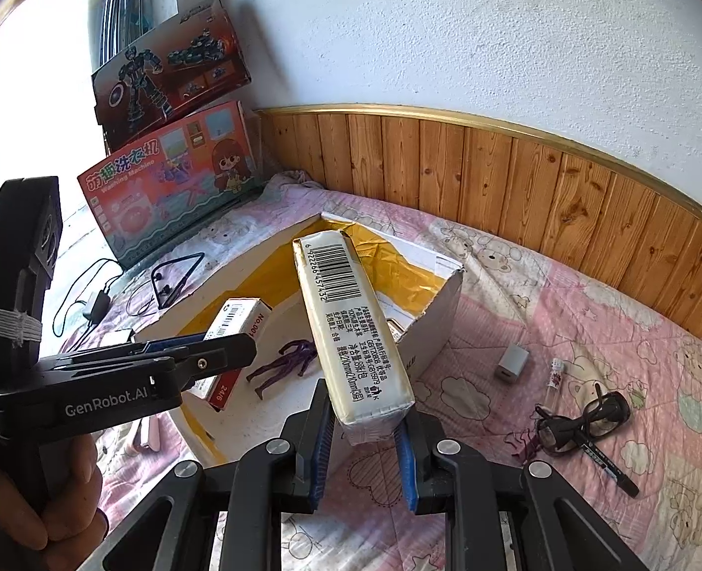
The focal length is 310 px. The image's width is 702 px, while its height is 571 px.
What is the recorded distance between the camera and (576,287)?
429 millimetres

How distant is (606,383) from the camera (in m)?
0.287

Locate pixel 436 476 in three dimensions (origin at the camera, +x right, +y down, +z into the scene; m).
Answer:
(0.023, 0.051, 0.068)

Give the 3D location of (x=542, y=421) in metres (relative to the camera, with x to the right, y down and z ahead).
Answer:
(0.212, 0.147, 0.265)

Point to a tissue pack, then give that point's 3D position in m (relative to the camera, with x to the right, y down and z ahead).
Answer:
(350,321), at (0.000, 0.012, 0.099)

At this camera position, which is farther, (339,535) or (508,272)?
(508,272)

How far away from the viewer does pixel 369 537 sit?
210 millimetres

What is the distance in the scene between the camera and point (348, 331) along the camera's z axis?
9.7cm

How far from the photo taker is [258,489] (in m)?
0.059

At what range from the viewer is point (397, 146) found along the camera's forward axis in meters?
0.589

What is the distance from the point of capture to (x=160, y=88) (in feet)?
1.864

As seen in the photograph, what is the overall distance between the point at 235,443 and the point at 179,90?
0.814m

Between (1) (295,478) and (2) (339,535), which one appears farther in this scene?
(2) (339,535)

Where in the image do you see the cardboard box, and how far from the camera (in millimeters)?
(432, 331), 294 millimeters

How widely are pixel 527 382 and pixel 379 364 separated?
32.0 centimetres

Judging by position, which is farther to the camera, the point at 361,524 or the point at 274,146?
the point at 274,146

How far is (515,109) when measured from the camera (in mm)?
400

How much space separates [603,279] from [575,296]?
10.9cm

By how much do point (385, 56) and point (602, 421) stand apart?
700 millimetres
